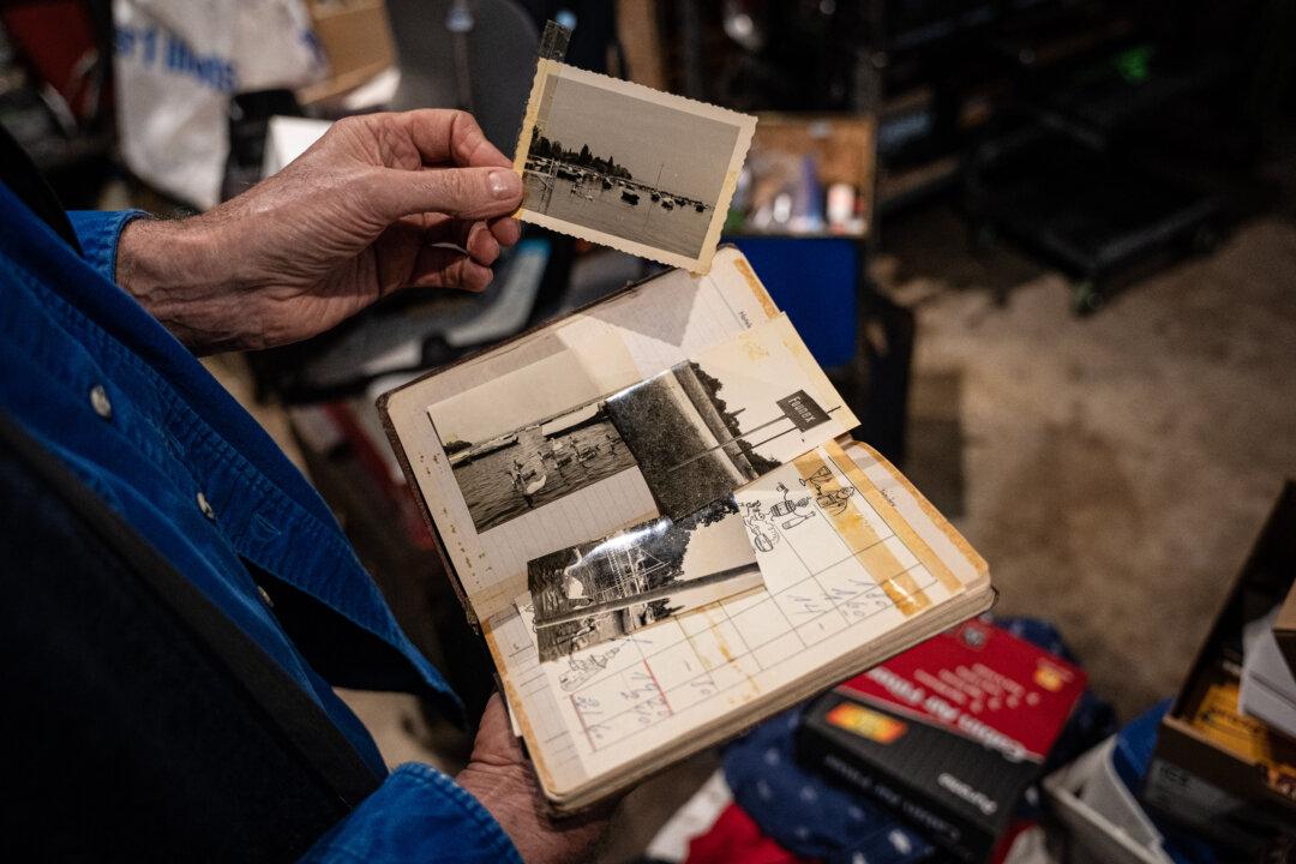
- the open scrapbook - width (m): 0.23
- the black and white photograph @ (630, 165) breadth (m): 0.09
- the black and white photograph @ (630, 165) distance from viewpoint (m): 0.44
